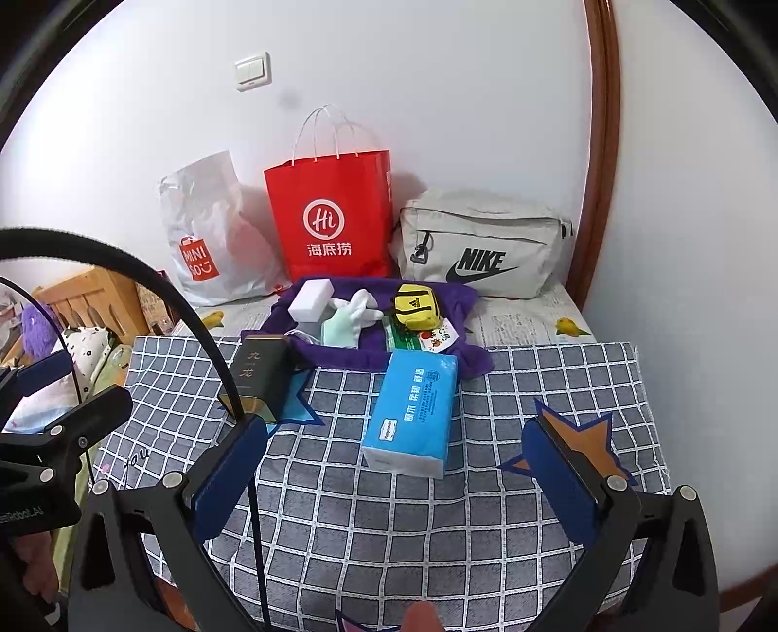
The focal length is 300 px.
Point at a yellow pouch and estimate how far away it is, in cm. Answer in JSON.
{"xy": [417, 310], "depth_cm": 49.3}
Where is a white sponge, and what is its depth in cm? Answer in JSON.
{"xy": [314, 295], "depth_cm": 49.7}
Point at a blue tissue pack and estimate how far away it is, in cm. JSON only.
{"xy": [406, 437], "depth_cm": 29.9}
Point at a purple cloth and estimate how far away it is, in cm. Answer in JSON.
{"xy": [457, 299], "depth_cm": 52.3}
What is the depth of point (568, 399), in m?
0.381
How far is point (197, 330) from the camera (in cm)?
7.3
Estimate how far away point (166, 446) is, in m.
0.331
